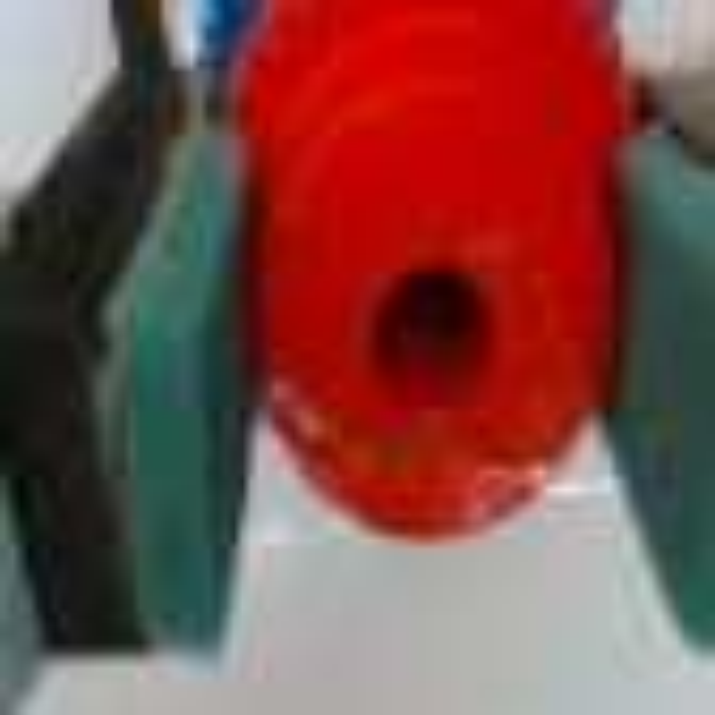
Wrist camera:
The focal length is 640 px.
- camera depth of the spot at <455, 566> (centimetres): 42
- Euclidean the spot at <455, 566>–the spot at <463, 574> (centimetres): 1
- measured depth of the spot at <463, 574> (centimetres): 42
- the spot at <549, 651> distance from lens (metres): 0.44
